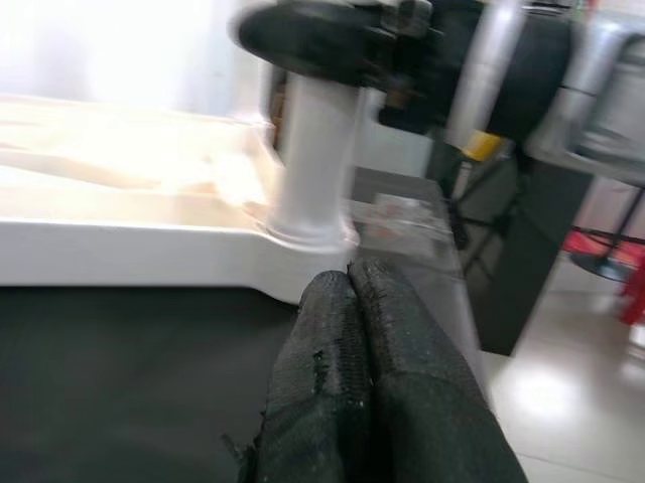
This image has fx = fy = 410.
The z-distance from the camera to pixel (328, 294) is 0.078 meters.
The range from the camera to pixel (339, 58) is 0.175 meters.
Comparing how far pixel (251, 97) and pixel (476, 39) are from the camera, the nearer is pixel (476, 39).
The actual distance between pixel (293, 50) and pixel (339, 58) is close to 0.026 meters.
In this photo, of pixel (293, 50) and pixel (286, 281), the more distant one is pixel (286, 281).
